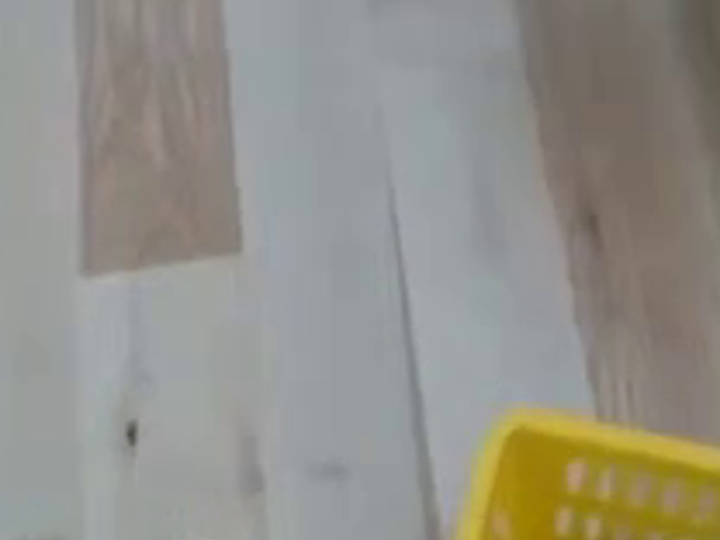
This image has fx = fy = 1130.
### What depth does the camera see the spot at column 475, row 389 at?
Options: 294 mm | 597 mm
294 mm

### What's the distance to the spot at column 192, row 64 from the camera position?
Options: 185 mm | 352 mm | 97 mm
352 mm

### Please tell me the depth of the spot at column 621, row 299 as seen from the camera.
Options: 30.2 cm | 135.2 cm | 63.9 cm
30.2 cm

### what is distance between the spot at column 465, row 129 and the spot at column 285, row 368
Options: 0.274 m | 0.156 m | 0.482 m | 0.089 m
0.089 m

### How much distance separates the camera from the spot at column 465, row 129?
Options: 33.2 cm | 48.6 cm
33.2 cm

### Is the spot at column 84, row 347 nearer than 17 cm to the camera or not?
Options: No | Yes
No

